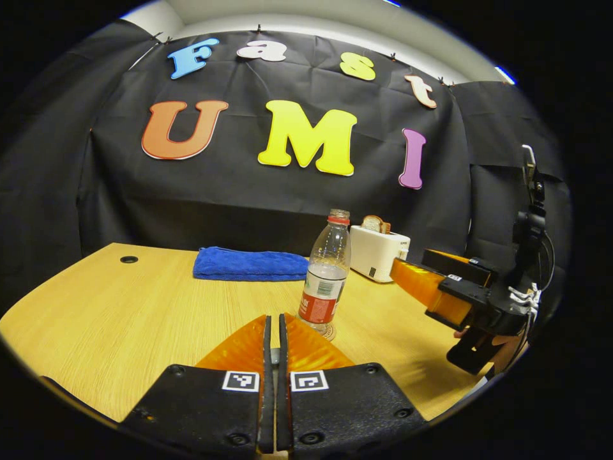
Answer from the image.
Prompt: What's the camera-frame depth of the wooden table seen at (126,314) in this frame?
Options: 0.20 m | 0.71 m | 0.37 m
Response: 0.20 m

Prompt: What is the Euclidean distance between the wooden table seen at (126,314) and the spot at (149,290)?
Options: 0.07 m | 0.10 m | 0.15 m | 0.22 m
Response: 0.10 m

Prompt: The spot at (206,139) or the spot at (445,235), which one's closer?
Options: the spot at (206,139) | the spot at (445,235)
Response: the spot at (206,139)

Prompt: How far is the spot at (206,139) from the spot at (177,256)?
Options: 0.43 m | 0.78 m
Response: 0.43 m

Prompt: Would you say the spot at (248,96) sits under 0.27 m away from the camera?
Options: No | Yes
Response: No

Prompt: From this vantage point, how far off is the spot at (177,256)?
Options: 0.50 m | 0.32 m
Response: 0.50 m

